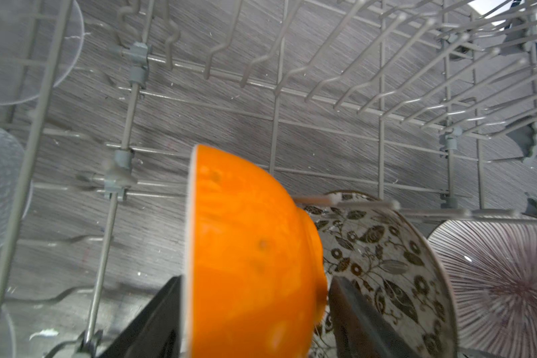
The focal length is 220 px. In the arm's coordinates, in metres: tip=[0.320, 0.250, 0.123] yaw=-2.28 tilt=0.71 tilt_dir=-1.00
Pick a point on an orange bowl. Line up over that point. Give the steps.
Orange bowl: pixel (250, 252)
Going straight down, the gripper lands at: (264, 287)
Error right in the picture ≈ -0.011 m
Error up in the picture ≈ 0.017 m
Picture right, in the arm's axes = (cos(yaw), sin(yaw)) = (cos(-2.28), sin(-2.28)) = (-0.651, -0.759)
Picture up, in the arm's axes = (-sin(yaw), cos(yaw)) = (0.759, -0.651)
Move = error right · picture right + error up · picture up = -0.011 · (-0.651, -0.759) + 0.017 · (0.759, -0.651) = (0.020, -0.003) m
Goal = tip + move = (0.320, 0.250) + (0.020, -0.003) = (0.340, 0.247) m
Distance to move = √(0.020² + (-0.003)²) = 0.02022 m
Lined up to begin with (within 0.02 m)? 0.02022 ≥ 0.02, so no
